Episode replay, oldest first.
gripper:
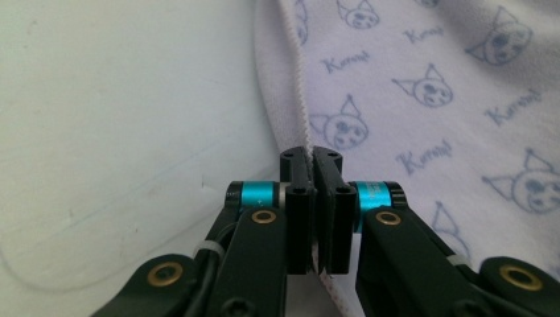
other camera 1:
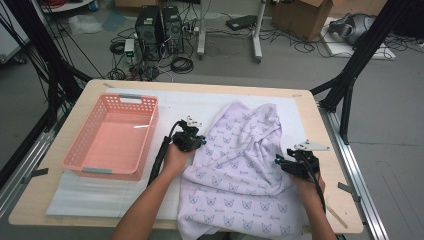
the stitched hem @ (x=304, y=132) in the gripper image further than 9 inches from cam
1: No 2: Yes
1
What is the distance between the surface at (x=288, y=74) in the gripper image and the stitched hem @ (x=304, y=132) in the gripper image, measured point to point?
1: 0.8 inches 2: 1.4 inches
2
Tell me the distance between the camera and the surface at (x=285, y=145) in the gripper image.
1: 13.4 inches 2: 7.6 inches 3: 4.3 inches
3
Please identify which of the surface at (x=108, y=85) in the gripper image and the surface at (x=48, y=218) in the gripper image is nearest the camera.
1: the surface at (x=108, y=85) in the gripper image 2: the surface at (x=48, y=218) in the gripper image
2
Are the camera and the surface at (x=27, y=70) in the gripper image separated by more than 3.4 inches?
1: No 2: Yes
2
